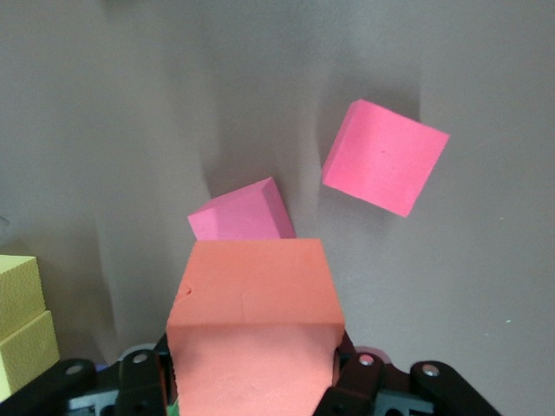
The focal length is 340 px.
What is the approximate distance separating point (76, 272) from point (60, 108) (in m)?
0.158

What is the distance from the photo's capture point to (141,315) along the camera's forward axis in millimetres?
339

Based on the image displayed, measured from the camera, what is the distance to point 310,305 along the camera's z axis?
0.122 metres

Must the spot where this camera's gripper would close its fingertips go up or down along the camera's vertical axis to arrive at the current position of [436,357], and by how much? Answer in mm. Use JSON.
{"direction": "down", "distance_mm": 76}

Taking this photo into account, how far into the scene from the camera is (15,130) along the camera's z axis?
30.4 cm

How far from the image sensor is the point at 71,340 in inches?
14.08

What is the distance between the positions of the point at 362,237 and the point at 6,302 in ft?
1.084

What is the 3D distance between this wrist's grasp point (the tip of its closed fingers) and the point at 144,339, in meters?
0.234

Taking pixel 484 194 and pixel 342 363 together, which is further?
pixel 484 194

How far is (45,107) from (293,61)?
223mm

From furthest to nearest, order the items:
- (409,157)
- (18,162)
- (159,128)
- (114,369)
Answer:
(18,162), (159,128), (409,157), (114,369)

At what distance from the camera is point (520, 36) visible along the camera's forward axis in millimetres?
244

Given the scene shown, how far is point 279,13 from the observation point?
0.842 ft

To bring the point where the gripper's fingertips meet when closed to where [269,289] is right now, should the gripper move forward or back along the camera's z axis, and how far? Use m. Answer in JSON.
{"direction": "back", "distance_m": 0.034}

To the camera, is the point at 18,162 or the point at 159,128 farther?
the point at 18,162

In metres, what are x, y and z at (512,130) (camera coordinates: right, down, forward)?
(0.182, -0.064, 0.260)

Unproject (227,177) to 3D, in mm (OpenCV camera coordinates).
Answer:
(-46, -30, 294)

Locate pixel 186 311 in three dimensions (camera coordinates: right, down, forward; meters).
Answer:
(-0.033, 0.035, 0.119)

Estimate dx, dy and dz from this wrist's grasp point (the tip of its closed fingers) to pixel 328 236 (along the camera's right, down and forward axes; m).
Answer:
(0.053, -0.041, 0.134)

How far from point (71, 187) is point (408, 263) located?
1.040 ft

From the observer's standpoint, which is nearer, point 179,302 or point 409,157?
point 179,302

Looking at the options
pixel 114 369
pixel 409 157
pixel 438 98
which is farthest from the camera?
pixel 438 98

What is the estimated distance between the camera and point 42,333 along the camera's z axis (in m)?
0.342

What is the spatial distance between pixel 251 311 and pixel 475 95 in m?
0.246

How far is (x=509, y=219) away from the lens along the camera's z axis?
27.7cm

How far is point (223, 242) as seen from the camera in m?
0.161

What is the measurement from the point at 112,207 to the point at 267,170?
0.497ft
